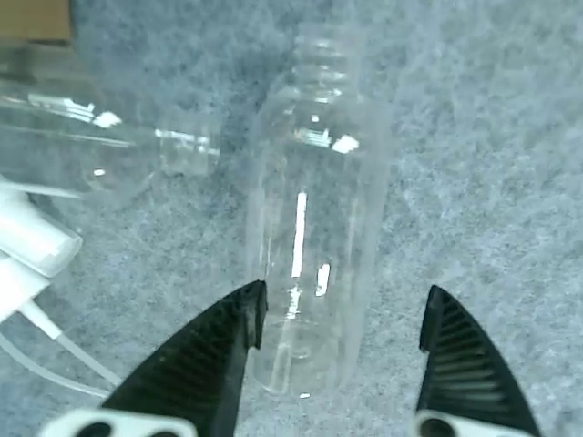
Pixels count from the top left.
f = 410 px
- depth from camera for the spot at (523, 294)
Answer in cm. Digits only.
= 16.1
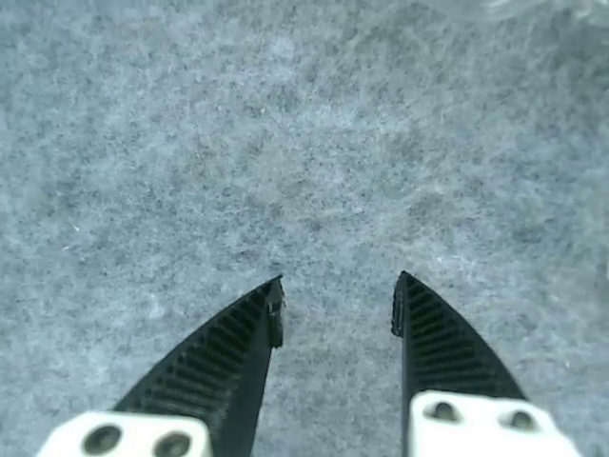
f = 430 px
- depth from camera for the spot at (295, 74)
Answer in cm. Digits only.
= 12.2
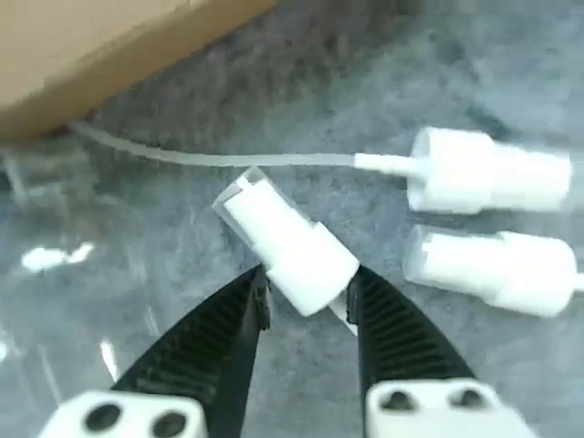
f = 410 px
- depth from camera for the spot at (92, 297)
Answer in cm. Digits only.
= 12.8
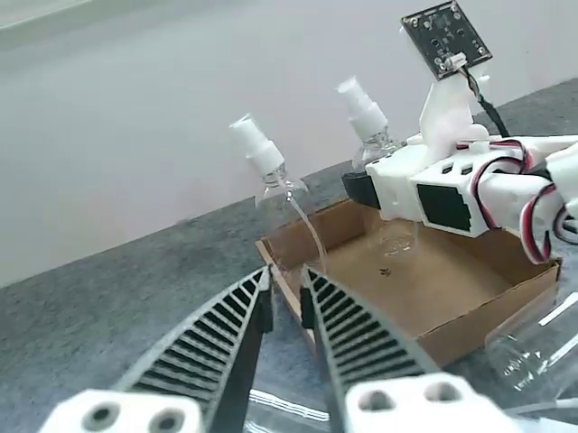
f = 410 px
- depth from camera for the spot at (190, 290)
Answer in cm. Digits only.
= 37.9
